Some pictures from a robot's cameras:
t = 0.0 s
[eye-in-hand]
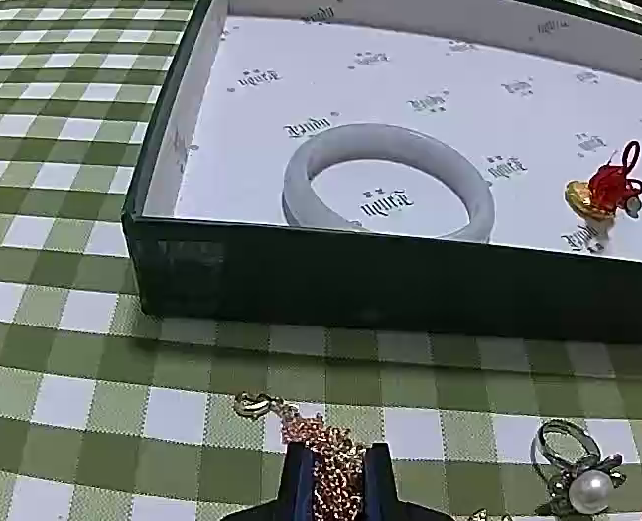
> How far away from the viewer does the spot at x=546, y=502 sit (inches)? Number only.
5.3
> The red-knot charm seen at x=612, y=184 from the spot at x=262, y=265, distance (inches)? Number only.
5.6
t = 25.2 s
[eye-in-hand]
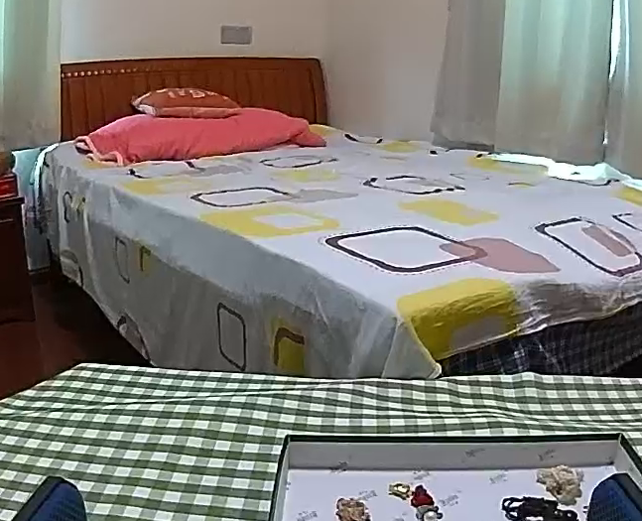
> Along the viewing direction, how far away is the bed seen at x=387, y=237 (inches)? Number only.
42.3
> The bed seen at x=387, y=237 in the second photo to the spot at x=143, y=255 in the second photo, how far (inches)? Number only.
24.1
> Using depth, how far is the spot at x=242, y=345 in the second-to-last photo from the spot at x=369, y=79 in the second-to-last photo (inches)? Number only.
6.0
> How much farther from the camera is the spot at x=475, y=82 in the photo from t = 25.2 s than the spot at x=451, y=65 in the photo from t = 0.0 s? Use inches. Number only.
77.8
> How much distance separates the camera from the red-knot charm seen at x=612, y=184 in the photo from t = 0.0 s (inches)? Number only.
8.3
